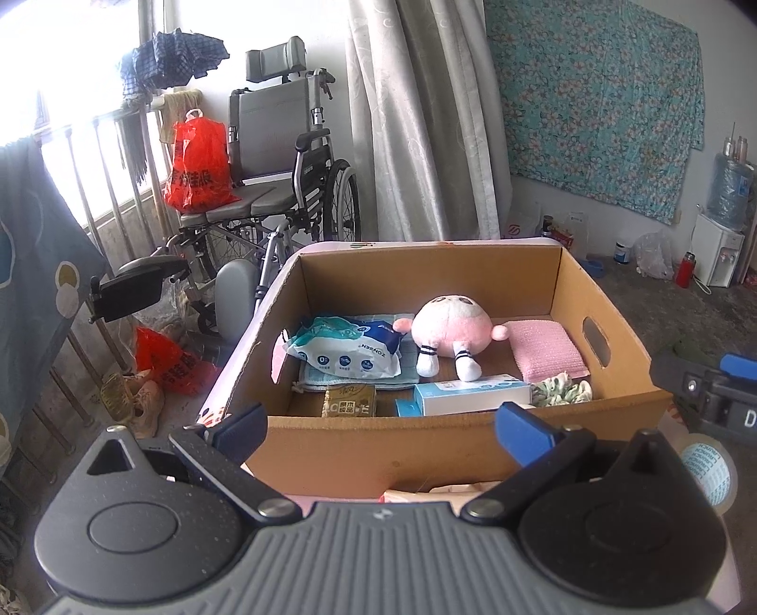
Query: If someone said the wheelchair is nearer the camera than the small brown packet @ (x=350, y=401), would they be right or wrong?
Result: Wrong.
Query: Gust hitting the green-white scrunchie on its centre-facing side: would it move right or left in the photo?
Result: Right.
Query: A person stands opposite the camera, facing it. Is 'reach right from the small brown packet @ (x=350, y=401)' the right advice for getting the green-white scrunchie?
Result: No.
